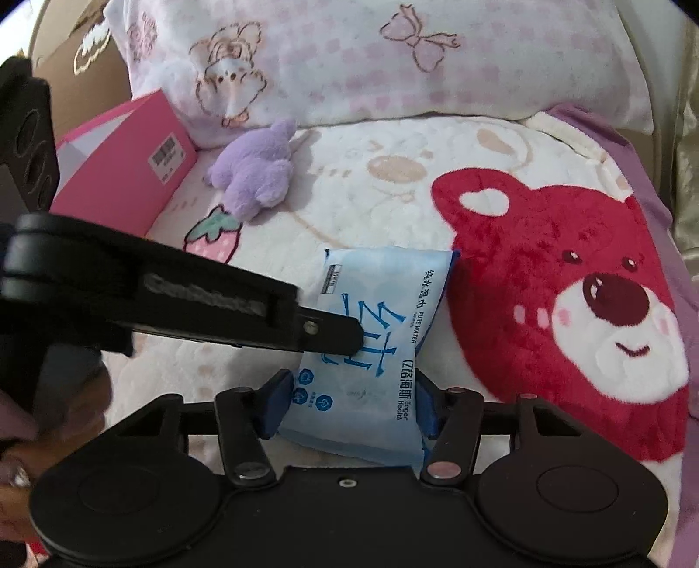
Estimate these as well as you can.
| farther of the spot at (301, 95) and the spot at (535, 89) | spot at (301, 95) |
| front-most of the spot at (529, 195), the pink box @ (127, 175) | spot at (529, 195) |
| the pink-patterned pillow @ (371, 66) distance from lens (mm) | 247 |
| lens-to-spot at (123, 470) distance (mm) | 48 |
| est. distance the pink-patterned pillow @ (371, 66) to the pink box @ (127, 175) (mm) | 257 |
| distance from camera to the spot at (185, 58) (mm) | 268 |
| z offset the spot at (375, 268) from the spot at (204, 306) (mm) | 82 |
